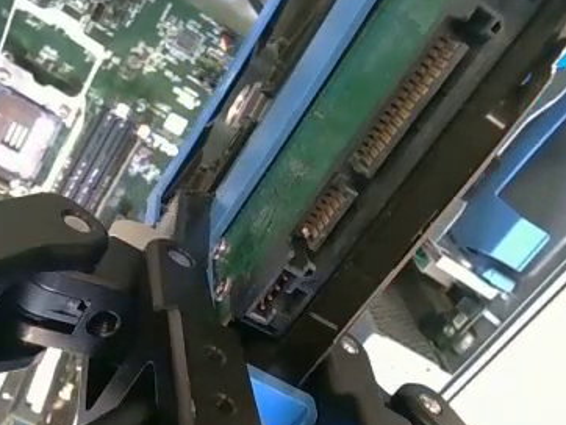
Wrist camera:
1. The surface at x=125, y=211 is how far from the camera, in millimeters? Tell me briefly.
The surface at x=125, y=211 has a depth from the camera of 484 mm.
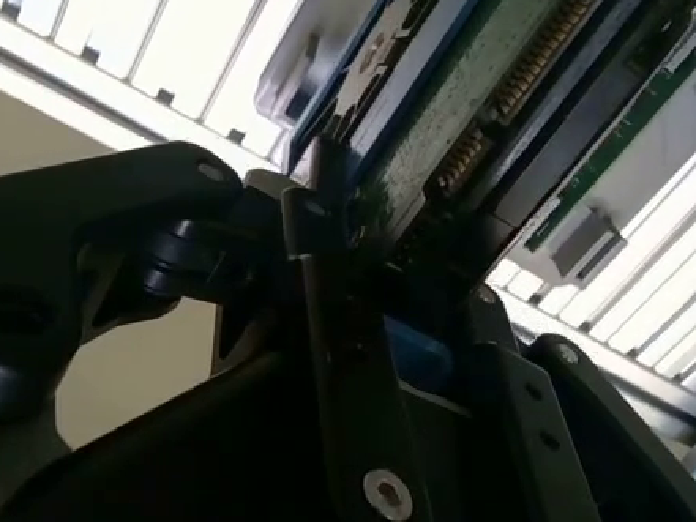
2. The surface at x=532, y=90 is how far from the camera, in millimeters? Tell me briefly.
The surface at x=532, y=90 has a depth from the camera of 106 mm.
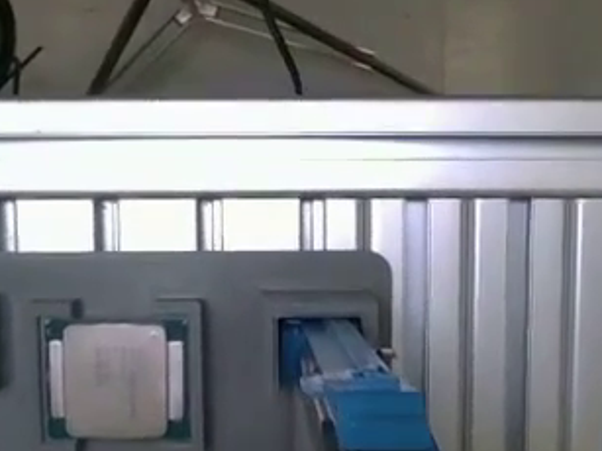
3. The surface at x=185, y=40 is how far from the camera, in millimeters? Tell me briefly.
The surface at x=185, y=40 has a depth from the camera of 1080 mm.
